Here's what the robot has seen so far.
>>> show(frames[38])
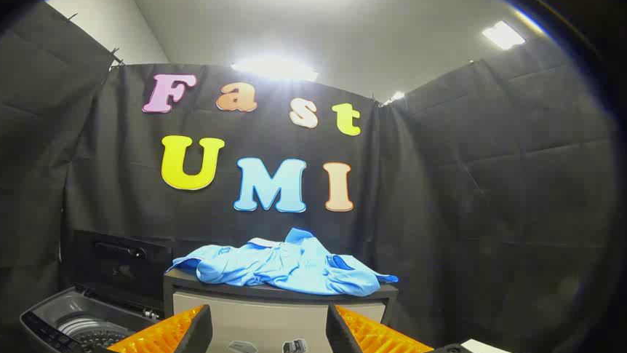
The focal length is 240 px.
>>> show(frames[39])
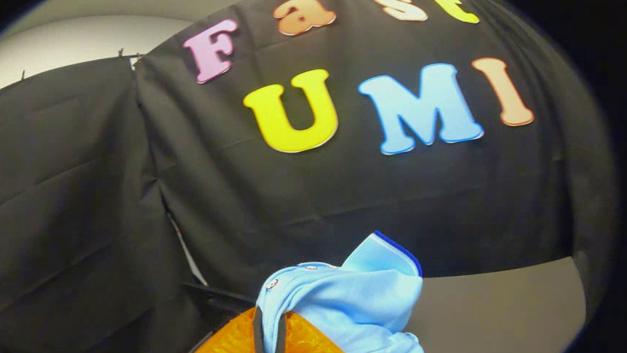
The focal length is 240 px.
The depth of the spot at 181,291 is 76.7 cm.
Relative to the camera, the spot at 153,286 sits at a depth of 68.6 cm.
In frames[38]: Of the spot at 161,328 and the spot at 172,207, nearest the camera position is the spot at 161,328.
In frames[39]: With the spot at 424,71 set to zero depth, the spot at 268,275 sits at 24.0 cm.
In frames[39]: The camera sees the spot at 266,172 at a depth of 87.3 cm.
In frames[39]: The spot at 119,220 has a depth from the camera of 67.8 cm.
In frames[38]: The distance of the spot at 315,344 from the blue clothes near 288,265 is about 17.8 cm.
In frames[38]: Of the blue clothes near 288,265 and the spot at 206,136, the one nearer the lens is the blue clothes near 288,265.
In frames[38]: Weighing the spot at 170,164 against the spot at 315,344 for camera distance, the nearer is the spot at 315,344.
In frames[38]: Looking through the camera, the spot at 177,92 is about 111.6 cm away.
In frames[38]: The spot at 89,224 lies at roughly 70.4 cm from the camera.
